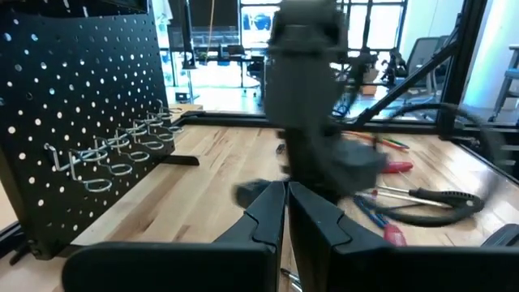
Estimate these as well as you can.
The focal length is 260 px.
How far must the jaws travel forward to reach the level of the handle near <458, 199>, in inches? Looks like 10.0 in.
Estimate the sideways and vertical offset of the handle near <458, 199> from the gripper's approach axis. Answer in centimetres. The alignment correction needed for the handle near <458, 199> in the end effector's frame is 29.3 cm to the right and 15.4 cm down.
